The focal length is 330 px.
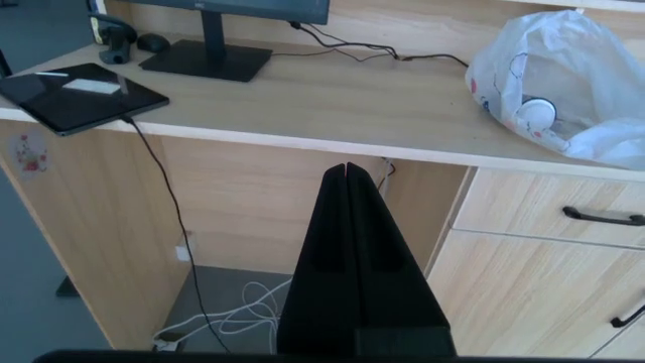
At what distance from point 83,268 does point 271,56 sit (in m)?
0.668

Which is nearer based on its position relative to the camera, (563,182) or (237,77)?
(563,182)

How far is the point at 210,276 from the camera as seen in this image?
4.535ft

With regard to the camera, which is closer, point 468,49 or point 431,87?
point 431,87

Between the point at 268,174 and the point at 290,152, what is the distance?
119mm

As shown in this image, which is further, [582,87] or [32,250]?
[32,250]

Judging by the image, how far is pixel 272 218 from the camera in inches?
48.83

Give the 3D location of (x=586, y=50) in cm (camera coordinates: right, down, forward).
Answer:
(46.5, -26.4, 61.6)

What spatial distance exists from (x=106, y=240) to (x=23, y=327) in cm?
72.8

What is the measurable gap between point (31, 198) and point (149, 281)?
0.552m

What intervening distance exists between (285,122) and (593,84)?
56.9cm

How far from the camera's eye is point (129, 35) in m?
0.704

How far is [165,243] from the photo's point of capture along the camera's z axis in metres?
1.150

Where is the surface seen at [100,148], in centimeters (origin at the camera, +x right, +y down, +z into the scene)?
(-54.3, -10.8, 77.2)

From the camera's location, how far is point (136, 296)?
1023mm

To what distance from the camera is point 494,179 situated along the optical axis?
20.37 inches

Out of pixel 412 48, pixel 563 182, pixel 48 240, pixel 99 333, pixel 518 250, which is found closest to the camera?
pixel 563 182

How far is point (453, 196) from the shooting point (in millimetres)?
568

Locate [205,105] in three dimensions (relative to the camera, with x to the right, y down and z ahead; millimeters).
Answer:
(-206, -146, 542)

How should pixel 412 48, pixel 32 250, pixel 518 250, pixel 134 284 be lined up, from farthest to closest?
pixel 32 250, pixel 134 284, pixel 412 48, pixel 518 250

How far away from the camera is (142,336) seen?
1098 millimetres

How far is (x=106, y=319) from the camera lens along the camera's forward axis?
0.895 m

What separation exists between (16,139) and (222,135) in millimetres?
401
